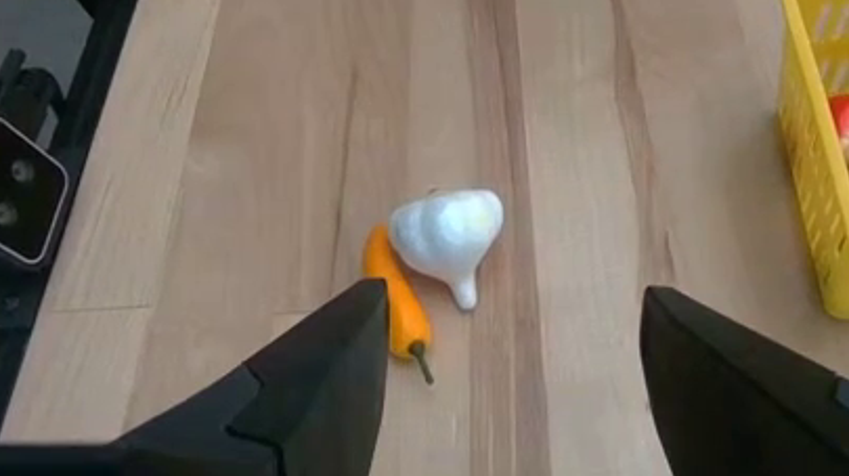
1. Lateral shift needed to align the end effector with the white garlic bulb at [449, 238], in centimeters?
Left by 1.4 cm
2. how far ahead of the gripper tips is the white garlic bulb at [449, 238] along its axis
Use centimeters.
Around 10.1 cm
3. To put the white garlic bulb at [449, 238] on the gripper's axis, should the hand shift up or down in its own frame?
Down
